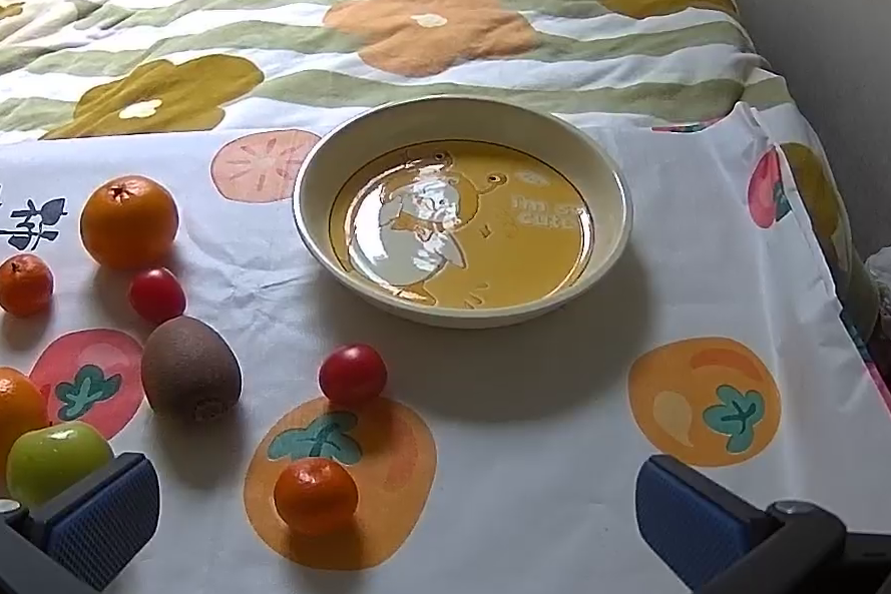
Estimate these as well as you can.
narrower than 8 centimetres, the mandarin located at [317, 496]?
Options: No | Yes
Yes
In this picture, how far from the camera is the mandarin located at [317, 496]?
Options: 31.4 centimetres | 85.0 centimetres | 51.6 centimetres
31.4 centimetres
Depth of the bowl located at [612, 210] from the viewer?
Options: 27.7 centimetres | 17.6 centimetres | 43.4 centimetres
43.4 centimetres
